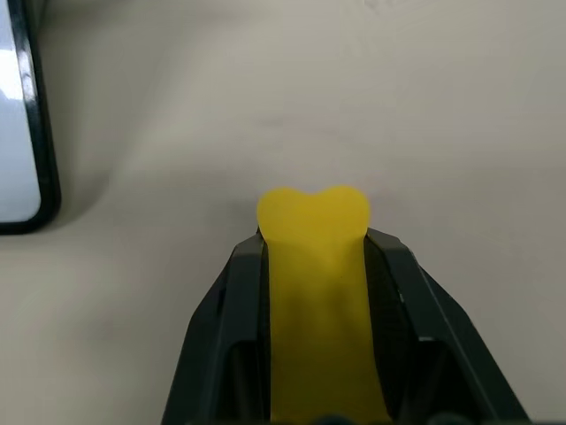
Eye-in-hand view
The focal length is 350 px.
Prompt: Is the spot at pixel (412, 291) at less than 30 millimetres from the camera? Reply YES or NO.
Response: NO

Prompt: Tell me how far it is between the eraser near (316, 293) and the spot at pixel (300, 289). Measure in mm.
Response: ~4 millimetres

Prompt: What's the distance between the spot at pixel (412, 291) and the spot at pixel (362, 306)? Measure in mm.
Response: ~20 millimetres

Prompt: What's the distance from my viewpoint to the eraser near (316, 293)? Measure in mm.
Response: ~87 millimetres

